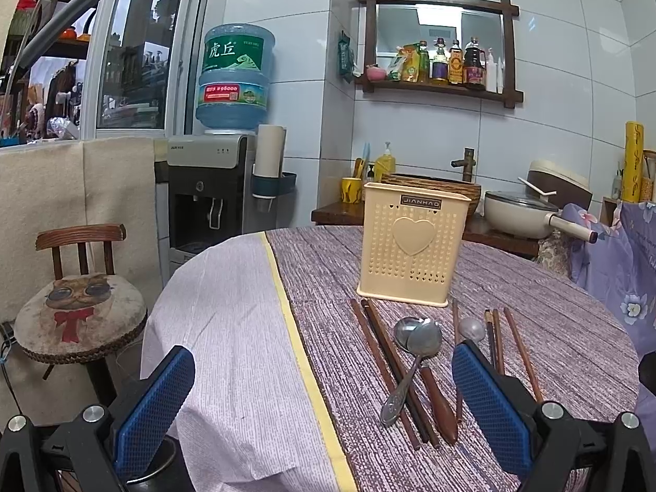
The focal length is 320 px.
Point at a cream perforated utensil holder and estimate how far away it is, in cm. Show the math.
Position in the image: (412, 227)
Edges: (363, 239), (458, 251)
Size in the image = √((458 - 363)² + (251 - 239)²) = 96 px
Real size ≈ 12.9 cm
Distance = focal length · real size / size in the image = 320 · 12.9 / 96 = 43.0 cm
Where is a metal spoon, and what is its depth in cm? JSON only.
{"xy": [421, 340], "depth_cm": 31.0}
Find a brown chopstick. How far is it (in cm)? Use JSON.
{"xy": [354, 304], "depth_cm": 41.4}
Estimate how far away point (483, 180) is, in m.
1.276
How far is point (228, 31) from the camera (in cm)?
84.4
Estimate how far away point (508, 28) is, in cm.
100.0
